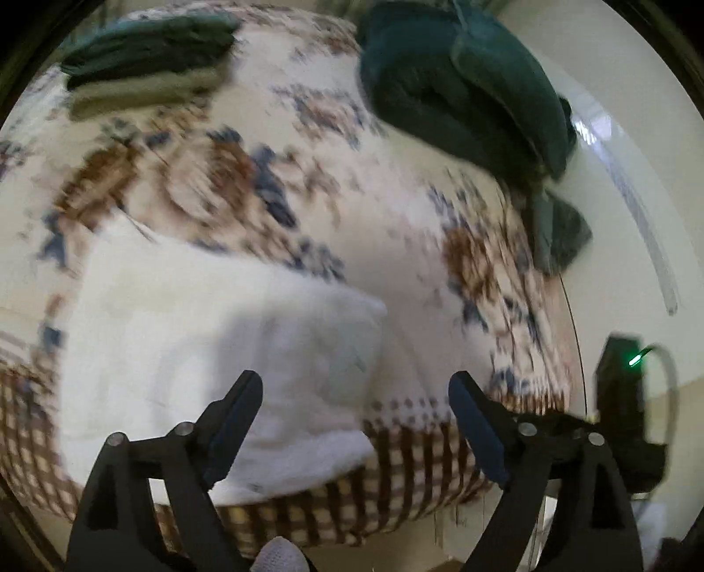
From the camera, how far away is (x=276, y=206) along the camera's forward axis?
29.8 cm

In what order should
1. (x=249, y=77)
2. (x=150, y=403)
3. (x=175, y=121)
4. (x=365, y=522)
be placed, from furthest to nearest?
(x=249, y=77), (x=175, y=121), (x=365, y=522), (x=150, y=403)

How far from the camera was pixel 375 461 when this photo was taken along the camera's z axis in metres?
0.229

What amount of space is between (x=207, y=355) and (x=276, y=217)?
173 mm

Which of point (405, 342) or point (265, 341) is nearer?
point (265, 341)

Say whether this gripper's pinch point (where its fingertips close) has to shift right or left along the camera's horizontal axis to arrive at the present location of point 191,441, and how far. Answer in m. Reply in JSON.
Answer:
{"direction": "left", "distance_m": 0.049}

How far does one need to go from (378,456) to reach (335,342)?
123mm

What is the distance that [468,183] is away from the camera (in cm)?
50.8

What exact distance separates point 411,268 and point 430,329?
3.29 inches

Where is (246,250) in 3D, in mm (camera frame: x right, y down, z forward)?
(-116, -50, 269)

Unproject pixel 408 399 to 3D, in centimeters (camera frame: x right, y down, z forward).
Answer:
(5.7, 11.1, 27.5)

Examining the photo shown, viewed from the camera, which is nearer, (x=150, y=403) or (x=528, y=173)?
(x=150, y=403)

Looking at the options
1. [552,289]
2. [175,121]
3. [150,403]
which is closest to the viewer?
[150,403]

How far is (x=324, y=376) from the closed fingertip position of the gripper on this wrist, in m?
0.123

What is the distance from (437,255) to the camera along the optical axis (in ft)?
1.245

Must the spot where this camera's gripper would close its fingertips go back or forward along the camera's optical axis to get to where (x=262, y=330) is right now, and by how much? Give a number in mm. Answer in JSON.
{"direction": "forward", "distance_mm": 103}

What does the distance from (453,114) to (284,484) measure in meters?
0.670

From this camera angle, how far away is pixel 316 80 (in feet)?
1.410

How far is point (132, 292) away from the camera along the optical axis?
0.190 m

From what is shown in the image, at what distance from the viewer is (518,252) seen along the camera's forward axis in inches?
19.54

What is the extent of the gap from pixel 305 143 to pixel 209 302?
0.273 metres

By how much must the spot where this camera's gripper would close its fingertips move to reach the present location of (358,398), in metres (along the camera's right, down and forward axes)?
(0.003, 0.064, 0.121)

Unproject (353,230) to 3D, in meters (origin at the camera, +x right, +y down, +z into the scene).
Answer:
(-0.003, -0.083, 0.331)

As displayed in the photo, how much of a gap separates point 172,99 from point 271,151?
9.10 inches

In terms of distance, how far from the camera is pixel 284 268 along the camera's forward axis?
0.861ft

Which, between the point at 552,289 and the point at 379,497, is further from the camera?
the point at 552,289

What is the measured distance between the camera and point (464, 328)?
0.354 metres
